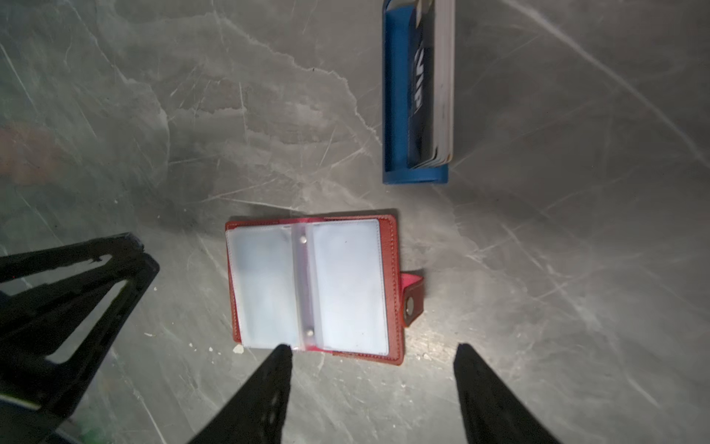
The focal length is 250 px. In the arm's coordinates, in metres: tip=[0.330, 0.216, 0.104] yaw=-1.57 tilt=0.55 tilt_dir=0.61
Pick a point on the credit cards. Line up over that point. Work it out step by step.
Credit cards: pixel (444, 76)
Where the gripper would land: (395, 307)
Offset right in the picture ≈ 0.027 m
Offset up in the picture ≈ 0.108 m
Picture right, in the arm's axes = (cos(yaw), sin(yaw)) = (cos(-1.57), sin(-1.57)) = (0.001, -1.000)
Picture up, in the arm's axes = (-sin(yaw), cos(yaw)) = (1.000, 0.001)
Move = offset right × picture right + offset up × picture up = 0.027 × (0.001, -1.000) + 0.108 × (1.000, 0.001) = (0.108, -0.027) m
Goal = tip + move = (0.330, 0.216) + (0.108, -0.027) = (0.438, 0.189) m
Length of the move = √(0.108² + (-0.027)²) = 0.111 m
Lined up before moving (within 0.02 m)? 0.111 ≥ 0.02, so no
